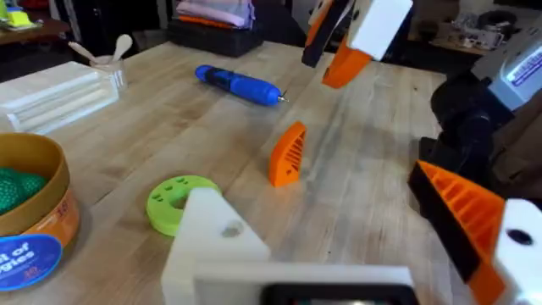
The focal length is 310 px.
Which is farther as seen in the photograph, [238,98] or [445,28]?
[445,28]

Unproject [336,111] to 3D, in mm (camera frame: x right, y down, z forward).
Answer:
(138, -90, 626)

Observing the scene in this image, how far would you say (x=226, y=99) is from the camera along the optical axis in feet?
2.081

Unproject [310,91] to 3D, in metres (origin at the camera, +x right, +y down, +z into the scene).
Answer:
(0.095, -0.146, 0.699)

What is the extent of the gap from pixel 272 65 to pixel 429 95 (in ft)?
1.281

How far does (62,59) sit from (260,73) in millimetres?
2702

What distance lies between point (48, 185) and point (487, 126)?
0.473 m

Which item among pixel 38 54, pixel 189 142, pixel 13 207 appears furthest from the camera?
pixel 38 54

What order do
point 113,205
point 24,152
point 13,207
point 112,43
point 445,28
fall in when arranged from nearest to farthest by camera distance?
point 13,207 → point 24,152 → point 113,205 → point 445,28 → point 112,43

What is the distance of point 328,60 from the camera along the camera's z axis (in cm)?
87.5

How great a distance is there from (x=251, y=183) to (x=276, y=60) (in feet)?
1.685

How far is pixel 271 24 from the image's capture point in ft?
5.854

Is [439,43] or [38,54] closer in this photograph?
[439,43]

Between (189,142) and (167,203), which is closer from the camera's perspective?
(167,203)

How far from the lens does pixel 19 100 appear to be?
1.543ft

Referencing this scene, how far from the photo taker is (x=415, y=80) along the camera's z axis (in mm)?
791

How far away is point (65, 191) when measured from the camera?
0.287 meters

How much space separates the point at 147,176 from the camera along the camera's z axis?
428mm

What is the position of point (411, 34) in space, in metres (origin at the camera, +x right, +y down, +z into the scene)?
(0.809, -0.689, 1.751)

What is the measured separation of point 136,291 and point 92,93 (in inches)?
15.97

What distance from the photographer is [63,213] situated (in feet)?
0.942

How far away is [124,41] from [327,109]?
1.376 ft

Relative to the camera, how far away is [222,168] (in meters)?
0.454
